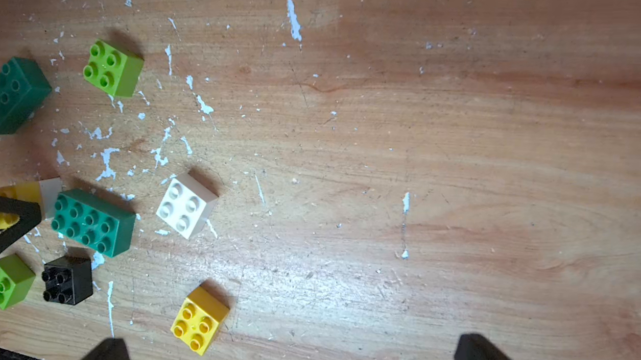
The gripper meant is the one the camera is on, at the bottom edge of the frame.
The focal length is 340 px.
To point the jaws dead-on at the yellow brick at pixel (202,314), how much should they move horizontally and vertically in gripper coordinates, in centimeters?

left: 6.9 centimetres, down: 12.6 centimetres

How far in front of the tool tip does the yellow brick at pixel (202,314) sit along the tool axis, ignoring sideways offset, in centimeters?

12.0 centimetres

